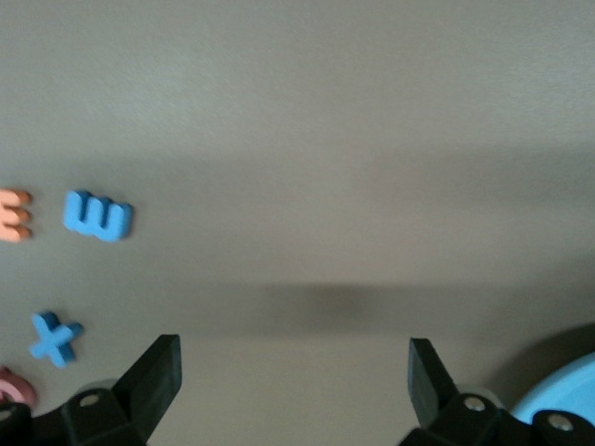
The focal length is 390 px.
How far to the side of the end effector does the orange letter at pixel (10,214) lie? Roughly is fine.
left 0.18 metres
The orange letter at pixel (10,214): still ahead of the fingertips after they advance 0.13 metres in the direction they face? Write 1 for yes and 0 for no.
0
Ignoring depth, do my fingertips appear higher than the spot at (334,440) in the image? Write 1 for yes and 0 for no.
1
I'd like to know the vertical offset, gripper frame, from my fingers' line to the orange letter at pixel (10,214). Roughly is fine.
up 0.05 metres
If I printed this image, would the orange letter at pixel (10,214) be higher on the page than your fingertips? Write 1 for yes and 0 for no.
1
